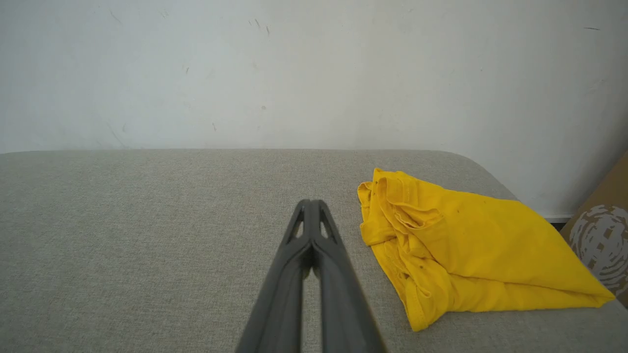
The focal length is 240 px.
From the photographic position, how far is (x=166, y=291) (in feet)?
0.701

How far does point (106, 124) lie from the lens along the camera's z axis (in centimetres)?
59.1

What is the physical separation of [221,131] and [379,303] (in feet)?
1.711

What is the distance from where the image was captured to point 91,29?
18.46 inches

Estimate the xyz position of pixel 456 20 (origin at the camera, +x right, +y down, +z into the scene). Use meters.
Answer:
(0.276, -0.296, 0.452)

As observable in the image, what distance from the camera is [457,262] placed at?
0.752 ft

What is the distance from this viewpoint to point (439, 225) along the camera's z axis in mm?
225

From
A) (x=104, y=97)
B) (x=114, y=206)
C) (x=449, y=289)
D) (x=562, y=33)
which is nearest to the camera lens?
(x=449, y=289)

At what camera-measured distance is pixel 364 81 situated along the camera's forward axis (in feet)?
1.707

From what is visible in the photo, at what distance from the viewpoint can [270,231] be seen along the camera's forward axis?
27.5cm

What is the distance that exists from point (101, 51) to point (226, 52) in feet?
0.888

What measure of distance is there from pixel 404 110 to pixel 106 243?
0.573 meters

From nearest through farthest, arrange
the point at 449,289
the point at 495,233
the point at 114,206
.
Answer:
the point at 449,289 < the point at 495,233 < the point at 114,206

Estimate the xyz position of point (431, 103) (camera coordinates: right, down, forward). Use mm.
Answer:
(270, -161, 544)

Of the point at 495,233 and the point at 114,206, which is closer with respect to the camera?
the point at 495,233

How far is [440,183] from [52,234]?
515 millimetres

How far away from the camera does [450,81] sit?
1.694ft

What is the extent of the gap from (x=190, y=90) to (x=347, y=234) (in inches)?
19.03

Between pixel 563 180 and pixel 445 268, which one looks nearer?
pixel 445 268

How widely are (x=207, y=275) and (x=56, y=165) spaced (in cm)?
41.5

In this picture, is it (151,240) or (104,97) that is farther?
(104,97)

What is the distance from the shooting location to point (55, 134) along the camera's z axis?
2.005 ft

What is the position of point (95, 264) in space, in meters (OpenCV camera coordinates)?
(-0.216, 0.089, 0.233)
